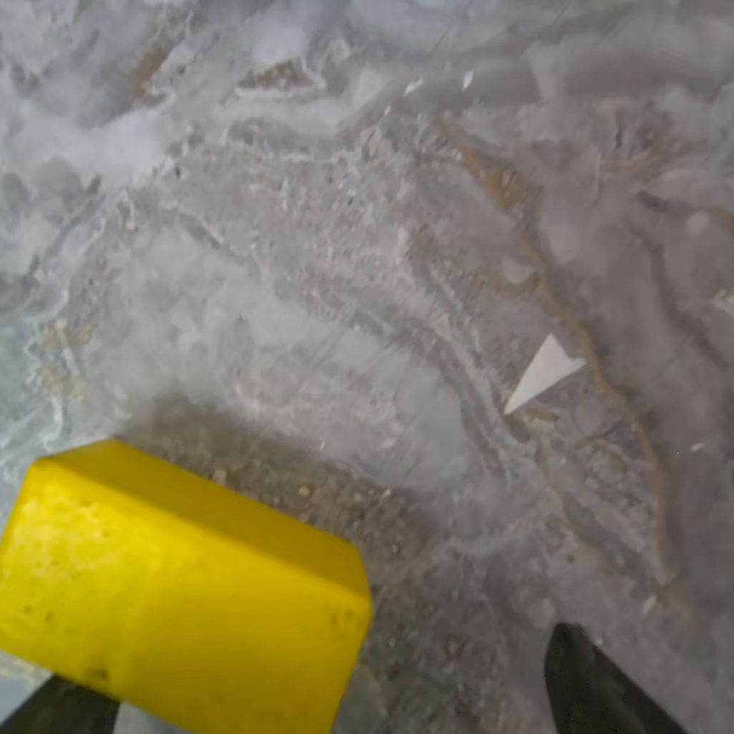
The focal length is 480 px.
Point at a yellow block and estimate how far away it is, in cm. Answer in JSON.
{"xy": [158, 588], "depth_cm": 7.1}
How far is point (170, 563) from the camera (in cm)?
7.1
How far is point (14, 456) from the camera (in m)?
0.101
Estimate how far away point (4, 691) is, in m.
0.101
